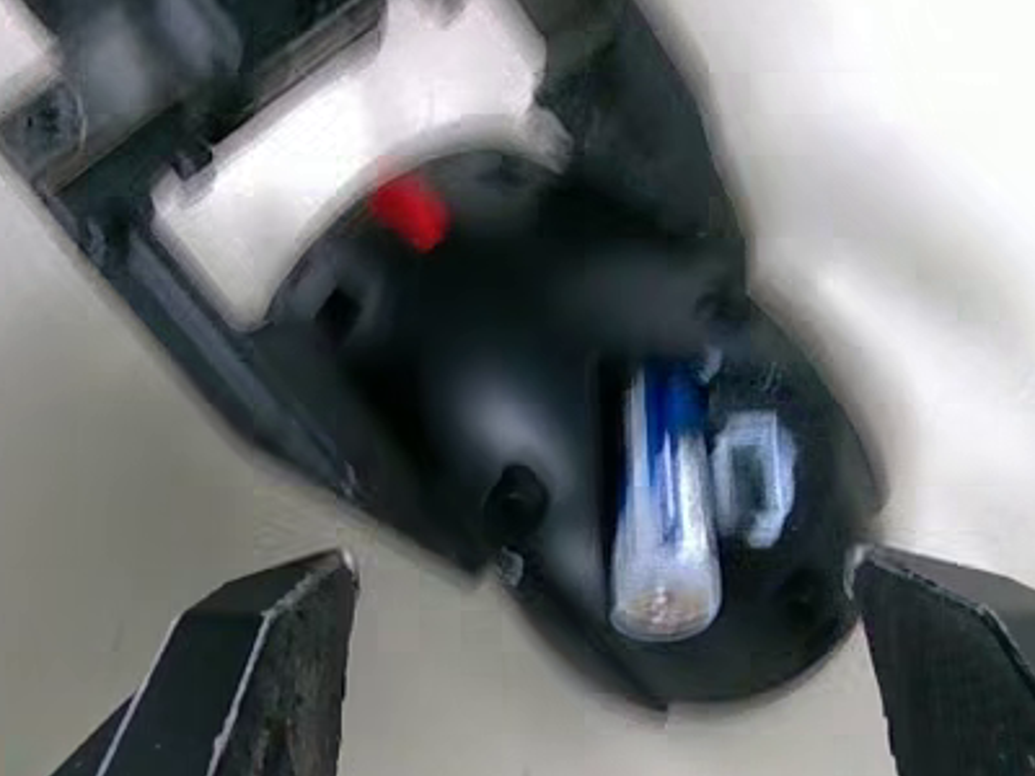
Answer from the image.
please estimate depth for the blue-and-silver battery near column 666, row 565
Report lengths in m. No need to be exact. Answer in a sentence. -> Seen from the camera, the blue-and-silver battery near column 666, row 565 lies at a depth of 0.14 m.
